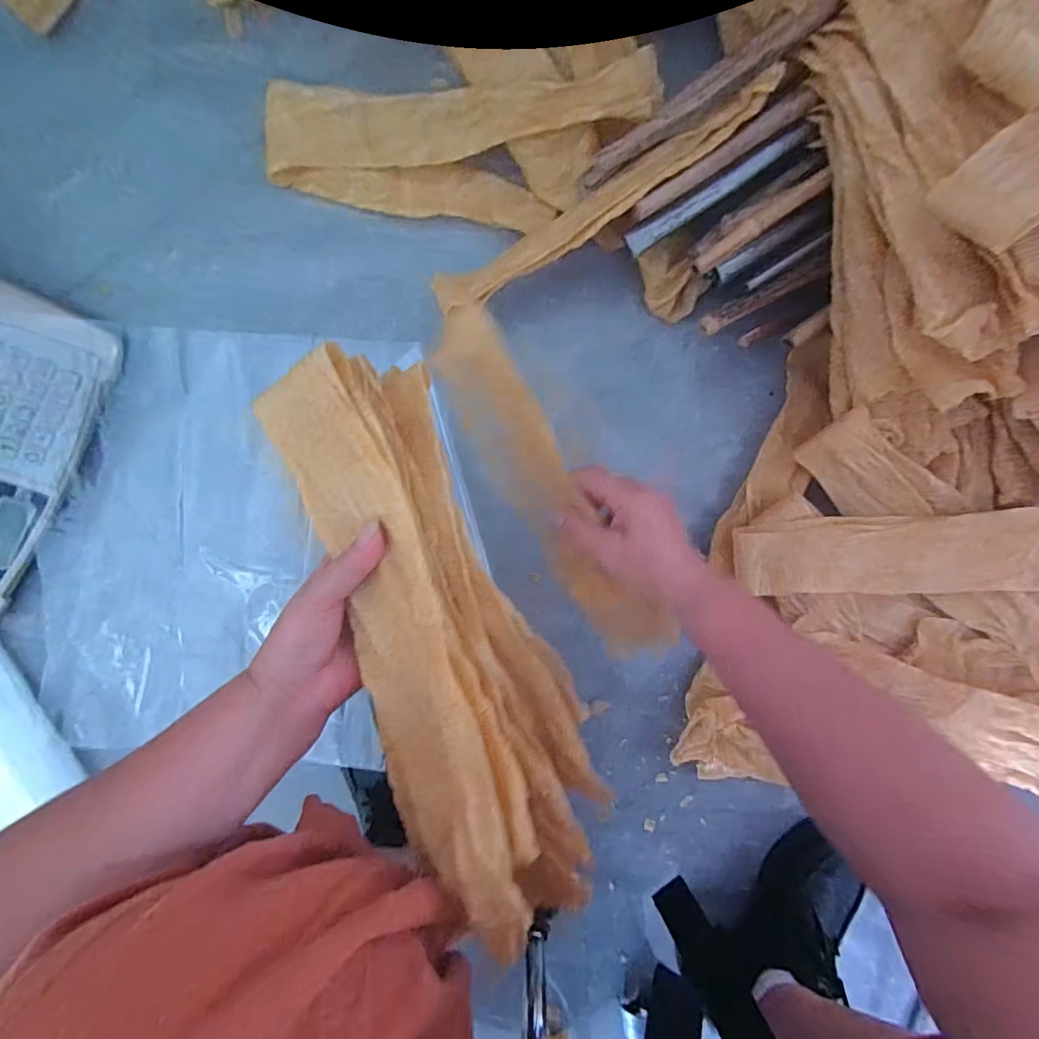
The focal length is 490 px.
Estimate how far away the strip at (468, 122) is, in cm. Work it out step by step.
Edge pixels: (264, 119), (660, 102)
Actual span ≈ 38.7 cm
Apparent span = √((660 - 264)² + (119 - 102)²) = 396 px
Distance from the camera = focal length · actual span / apparent span = 490 · 38.7 / 396 = 47.9 cm
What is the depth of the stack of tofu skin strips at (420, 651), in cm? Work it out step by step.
Edge pixels: (304, 356), (517, 954)
Actual span ≈ 39.1 cm
Apparent span = √((517 - 304)² + (954 - 356)²) = 635 px
Distance from the camera = focal length · actual span / apparent span = 490 · 39.1 / 635 = 30.2 cm
